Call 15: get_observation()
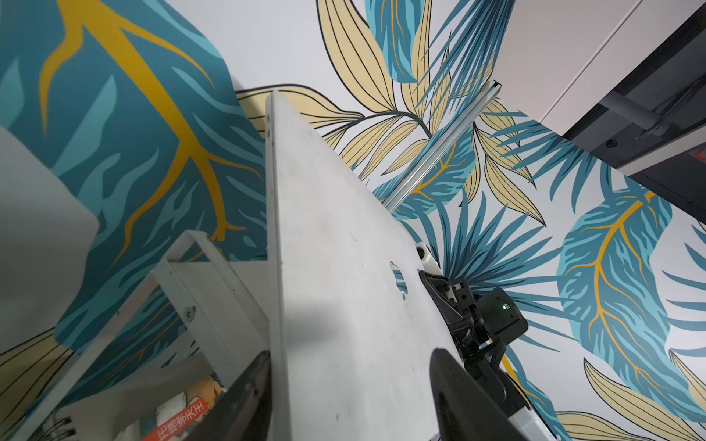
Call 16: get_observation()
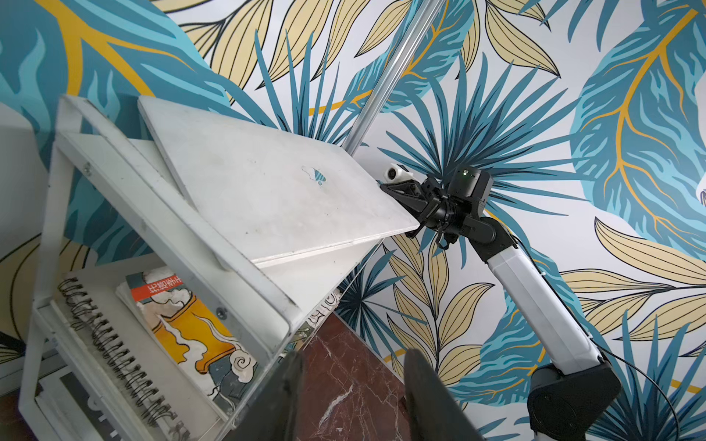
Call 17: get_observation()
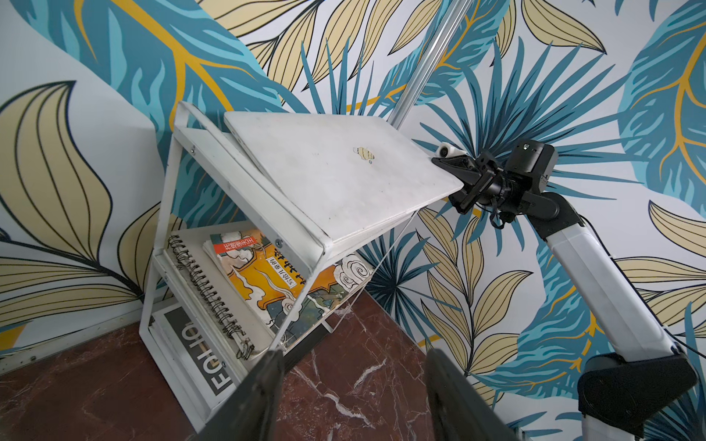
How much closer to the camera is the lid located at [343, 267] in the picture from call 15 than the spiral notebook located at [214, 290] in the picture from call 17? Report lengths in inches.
5.6 in.

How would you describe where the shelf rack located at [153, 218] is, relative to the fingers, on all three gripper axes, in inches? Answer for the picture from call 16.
4.9 in left, 0.8 in up, 3.0 in forward.

